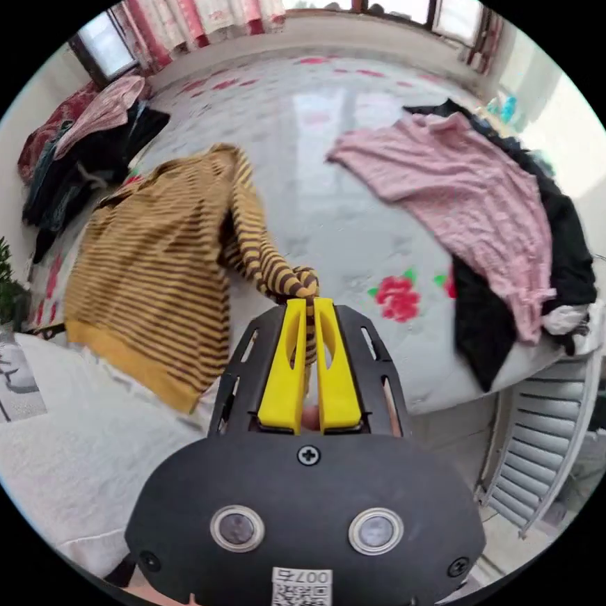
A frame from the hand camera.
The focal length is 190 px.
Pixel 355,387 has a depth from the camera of 6.9 cm.
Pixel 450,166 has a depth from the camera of 38.0 cm.
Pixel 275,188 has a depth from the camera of 42.1 cm.
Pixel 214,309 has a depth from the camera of 35.9 cm.
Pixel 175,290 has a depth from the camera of 37.0 cm.
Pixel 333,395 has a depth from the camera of 6.6 cm.
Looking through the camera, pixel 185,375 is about 33.4 cm away.
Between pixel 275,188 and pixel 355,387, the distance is 47.6 cm.
